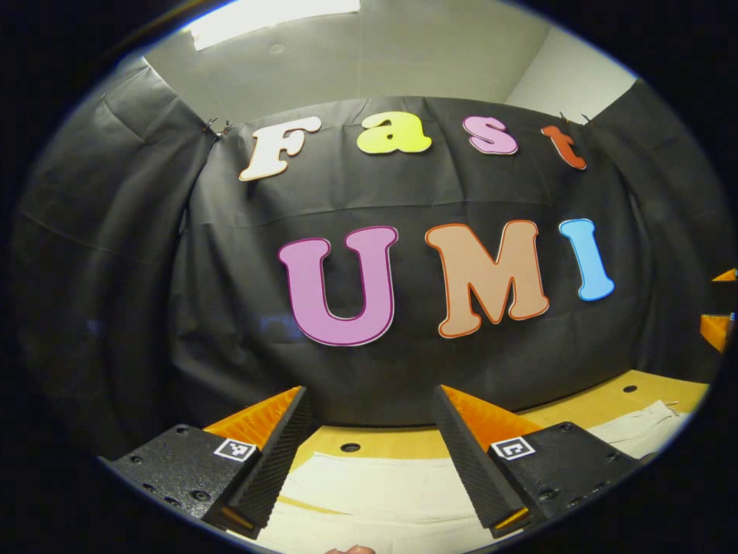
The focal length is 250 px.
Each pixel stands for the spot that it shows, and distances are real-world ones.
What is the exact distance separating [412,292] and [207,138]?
114.0 centimetres

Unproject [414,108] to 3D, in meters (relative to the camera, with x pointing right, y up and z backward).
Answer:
(0.163, 0.694, -0.685)

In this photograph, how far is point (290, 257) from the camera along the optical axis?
0.58 meters

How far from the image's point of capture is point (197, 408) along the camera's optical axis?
0.54m

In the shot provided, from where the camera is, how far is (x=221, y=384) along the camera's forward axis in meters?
0.56

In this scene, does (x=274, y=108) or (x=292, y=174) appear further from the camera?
(x=274, y=108)

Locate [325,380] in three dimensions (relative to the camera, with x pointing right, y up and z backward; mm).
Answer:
(-110, -294, -561)

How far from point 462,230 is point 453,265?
4.18 inches

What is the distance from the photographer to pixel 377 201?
593 mm

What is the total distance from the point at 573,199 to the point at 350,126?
792mm

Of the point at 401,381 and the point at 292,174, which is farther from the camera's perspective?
the point at 292,174

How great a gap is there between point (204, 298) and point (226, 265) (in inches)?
5.29

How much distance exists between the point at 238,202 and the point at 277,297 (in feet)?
1.21

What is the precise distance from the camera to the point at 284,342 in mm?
569

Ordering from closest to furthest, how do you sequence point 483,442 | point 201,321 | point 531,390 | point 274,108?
point 483,442 → point 531,390 → point 201,321 → point 274,108

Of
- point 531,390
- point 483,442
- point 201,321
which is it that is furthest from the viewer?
point 201,321

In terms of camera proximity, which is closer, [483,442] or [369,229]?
[483,442]

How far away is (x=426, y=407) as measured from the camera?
1.768 ft

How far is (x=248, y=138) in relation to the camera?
2.426 feet

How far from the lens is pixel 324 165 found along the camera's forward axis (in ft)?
2.10

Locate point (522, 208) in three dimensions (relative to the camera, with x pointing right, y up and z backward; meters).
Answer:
(0.433, 0.224, -0.574)

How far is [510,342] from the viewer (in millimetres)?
520

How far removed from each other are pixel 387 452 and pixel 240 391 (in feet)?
1.46
